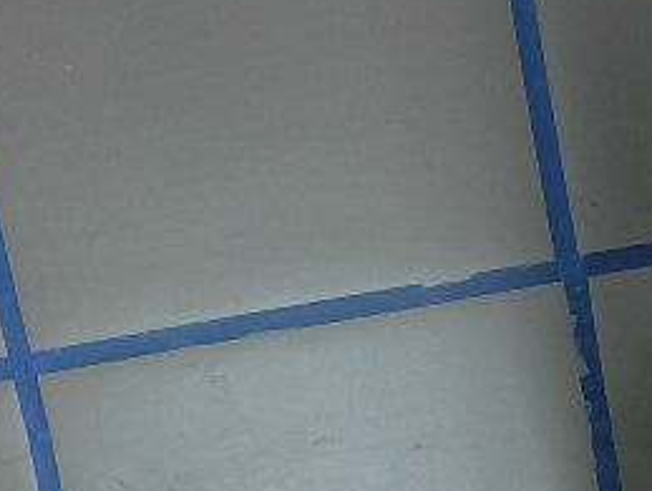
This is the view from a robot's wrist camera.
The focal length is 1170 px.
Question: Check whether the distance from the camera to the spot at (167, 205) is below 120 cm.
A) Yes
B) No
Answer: A

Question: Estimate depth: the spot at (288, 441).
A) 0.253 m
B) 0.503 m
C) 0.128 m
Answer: B

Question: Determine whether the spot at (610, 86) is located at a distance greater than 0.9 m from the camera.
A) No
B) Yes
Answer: A

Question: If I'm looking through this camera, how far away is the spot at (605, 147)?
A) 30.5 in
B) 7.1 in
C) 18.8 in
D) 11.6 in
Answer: C

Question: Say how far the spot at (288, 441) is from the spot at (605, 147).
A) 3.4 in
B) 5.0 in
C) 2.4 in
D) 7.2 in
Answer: D

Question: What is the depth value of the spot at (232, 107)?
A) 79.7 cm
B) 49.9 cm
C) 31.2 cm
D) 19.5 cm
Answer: B

